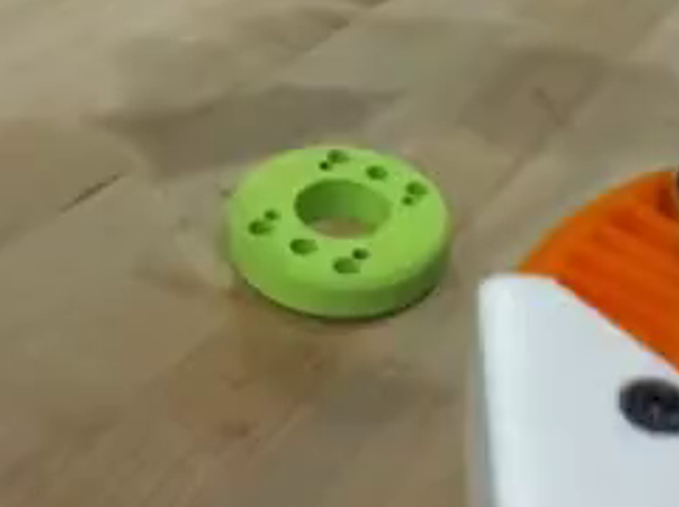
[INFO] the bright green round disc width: 84 millimeters
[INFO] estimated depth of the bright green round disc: 426 millimeters
